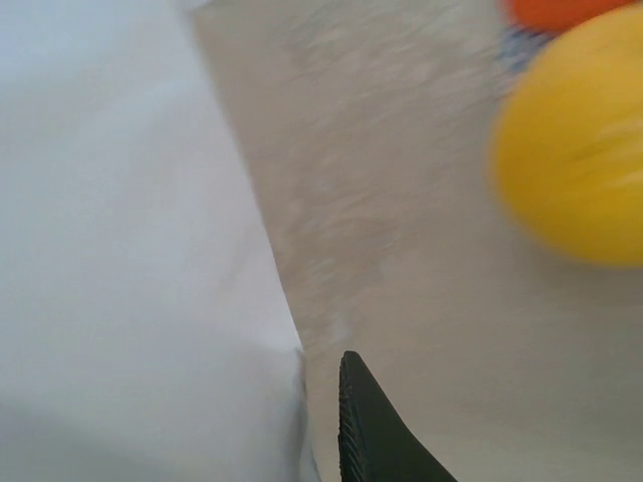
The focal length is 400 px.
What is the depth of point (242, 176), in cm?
30.4
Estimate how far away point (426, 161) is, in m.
0.225
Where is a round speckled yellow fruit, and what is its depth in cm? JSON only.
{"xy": [568, 143], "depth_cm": 10.9}
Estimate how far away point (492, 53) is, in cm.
22.9
